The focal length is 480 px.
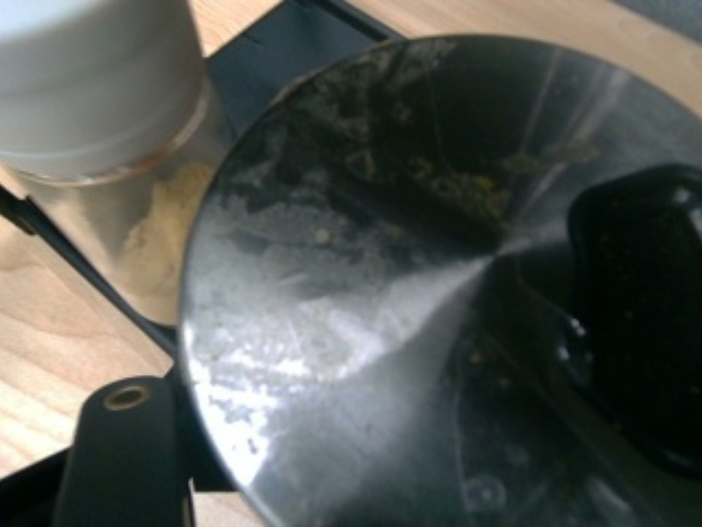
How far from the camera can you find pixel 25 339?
0.211 m

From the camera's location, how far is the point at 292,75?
0.284m

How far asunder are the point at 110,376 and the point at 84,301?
37 millimetres

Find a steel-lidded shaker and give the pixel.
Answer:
(490, 288)

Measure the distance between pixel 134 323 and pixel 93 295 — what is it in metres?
0.025

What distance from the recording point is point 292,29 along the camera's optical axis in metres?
0.300

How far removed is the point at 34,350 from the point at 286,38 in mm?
218

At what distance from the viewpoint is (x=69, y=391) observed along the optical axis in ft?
0.659

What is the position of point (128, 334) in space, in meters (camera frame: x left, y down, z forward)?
(0.095, 0.030, 0.210)

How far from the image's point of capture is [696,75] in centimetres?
26.8

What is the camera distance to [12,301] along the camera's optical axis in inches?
8.58

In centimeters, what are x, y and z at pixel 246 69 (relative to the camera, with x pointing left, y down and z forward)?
(6.1, -11.5, 28.7)

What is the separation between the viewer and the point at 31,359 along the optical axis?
207mm

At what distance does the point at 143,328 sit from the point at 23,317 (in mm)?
54

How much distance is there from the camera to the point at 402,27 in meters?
0.293
